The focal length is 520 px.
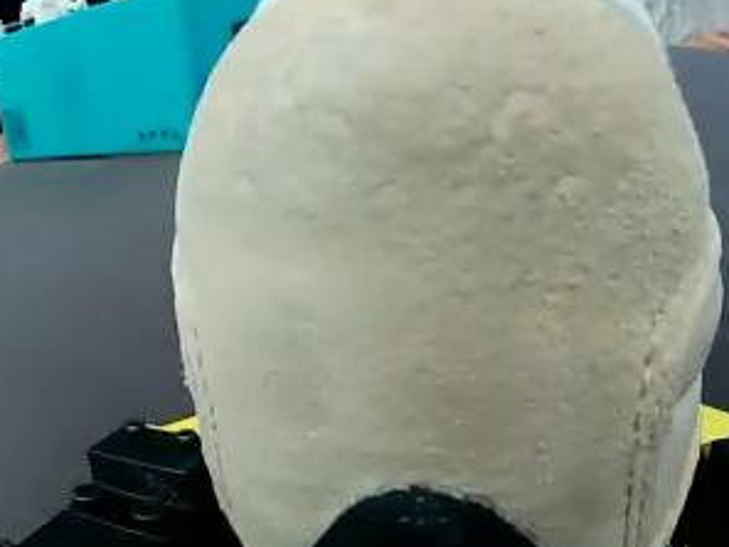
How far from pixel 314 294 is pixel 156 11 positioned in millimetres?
400

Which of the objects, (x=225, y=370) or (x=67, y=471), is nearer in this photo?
(x=225, y=370)

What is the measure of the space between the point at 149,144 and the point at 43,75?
155 millimetres

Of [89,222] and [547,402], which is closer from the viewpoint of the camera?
[547,402]

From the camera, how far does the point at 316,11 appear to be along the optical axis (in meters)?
0.050

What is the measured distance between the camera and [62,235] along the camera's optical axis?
30.4 centimetres

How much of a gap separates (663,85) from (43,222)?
0.388 metres

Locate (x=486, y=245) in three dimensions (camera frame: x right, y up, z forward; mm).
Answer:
(12, 3, 49)

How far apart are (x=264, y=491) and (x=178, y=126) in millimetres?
402

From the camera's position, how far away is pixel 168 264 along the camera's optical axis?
0.841 ft

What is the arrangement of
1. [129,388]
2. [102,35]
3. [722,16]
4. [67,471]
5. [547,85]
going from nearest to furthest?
[547,85]
[67,471]
[129,388]
[102,35]
[722,16]

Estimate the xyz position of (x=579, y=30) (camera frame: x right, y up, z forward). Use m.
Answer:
(0.021, 0.025, 0.046)

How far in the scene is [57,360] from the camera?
0.194m

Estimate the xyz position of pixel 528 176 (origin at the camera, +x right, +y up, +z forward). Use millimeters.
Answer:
(16, 9, 47)

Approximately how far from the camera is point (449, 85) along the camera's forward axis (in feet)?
0.154

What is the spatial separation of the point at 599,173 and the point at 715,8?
1.364 m

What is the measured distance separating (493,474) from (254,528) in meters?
0.034

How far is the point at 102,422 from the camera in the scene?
163mm

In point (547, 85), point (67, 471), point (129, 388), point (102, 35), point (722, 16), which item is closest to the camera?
point (547, 85)

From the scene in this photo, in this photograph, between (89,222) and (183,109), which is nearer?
(89,222)

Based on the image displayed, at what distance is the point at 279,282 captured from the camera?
5.5 cm

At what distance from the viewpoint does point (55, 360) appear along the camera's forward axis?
19.3 cm

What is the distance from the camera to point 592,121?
46 mm
